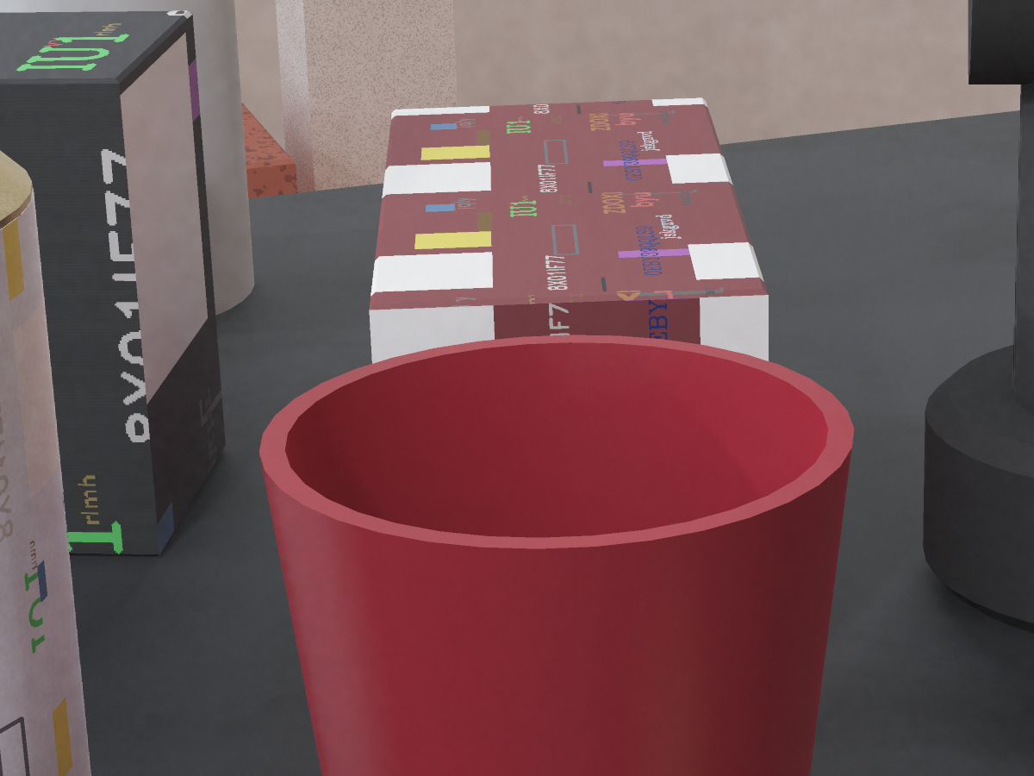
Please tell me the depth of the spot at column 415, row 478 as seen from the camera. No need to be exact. ~353 millimetres.
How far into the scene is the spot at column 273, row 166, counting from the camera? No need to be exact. ~2438 millimetres.
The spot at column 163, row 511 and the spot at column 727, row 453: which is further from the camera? The spot at column 163, row 511.
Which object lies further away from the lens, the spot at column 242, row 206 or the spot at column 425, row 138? The spot at column 242, row 206.
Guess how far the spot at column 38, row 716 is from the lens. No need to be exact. ~347 millimetres.
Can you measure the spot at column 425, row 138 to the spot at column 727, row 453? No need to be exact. ~201 millimetres.
